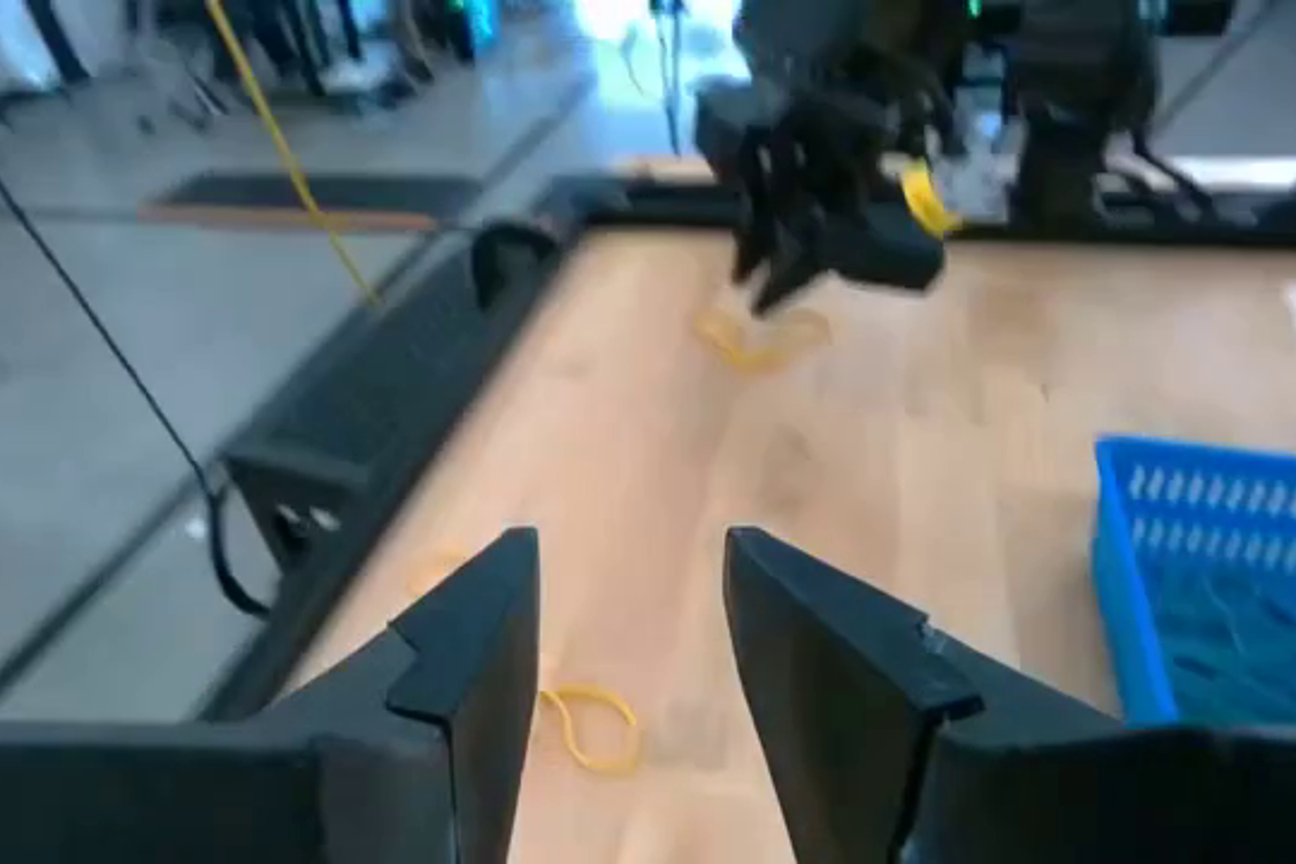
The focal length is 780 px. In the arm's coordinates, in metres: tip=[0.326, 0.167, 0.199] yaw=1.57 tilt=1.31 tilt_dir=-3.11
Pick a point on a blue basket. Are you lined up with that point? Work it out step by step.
Blue basket: at (1213, 512)
Going straight down, the gripper lands: below the picture
Offset right in the picture ~ 0.246 m
Offset up in the picture ~ 0.172 m
Picture right, in the arm's axes = (cos(yaw), sin(yaw)) = (cos(1.57), sin(1.57)) = (0.001, 1.000)
Picture up, in the arm's axes = (-sin(yaw), cos(yaw)) = (-1.000, 0.001)
Move = offset right * picture right + offset up * picture up = 0.246 * (0.001, 1.000) + 0.172 * (-1.000, 0.001) = (-0.172, 0.246) m
New position = tip + move = (0.326, 0.167) + (-0.172, 0.246) = (0.154, 0.413) m
Length of the move = sqrt((-0.172)**2 + 0.246**2) = 0.300 m
Lined up (within 0.02 m)? 0.300 >= 0.02, so no
